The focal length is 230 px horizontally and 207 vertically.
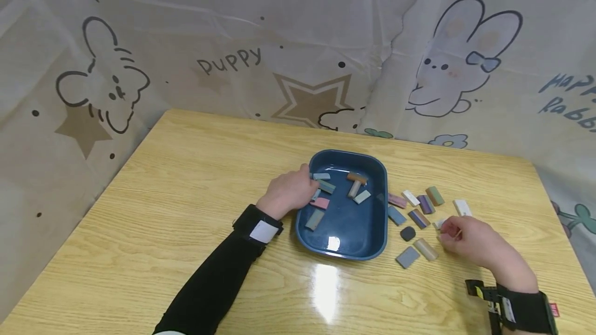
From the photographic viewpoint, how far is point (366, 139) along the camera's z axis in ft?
2.066

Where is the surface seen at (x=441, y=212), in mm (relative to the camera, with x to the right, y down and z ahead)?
(300, 109, 505)

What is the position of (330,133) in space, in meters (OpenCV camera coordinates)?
(0.073, -0.102, 0.630)

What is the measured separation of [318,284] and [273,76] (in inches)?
18.55

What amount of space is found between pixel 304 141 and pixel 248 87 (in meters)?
0.200

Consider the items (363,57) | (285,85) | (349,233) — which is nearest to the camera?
(363,57)

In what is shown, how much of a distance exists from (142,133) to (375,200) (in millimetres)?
604

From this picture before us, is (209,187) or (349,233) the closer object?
(349,233)

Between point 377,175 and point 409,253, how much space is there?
18.3 cm

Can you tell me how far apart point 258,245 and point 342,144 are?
0.364 meters

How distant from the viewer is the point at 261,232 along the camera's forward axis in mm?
363

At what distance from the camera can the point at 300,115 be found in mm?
596

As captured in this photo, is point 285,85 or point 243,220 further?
point 285,85

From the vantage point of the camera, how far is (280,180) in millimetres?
444

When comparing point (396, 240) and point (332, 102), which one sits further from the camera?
point (332, 102)

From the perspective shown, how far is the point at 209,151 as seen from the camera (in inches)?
23.02

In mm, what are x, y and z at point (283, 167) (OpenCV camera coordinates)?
(-48, 0, 558)

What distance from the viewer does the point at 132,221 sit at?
0.467 meters

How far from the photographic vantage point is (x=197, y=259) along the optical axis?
43.4cm

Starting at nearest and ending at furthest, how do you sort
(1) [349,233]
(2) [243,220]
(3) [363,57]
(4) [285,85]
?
(2) [243,220] → (3) [363,57] → (1) [349,233] → (4) [285,85]

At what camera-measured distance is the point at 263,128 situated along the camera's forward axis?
0.640 m

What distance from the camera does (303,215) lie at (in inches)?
18.90

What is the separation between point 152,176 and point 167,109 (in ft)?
0.789
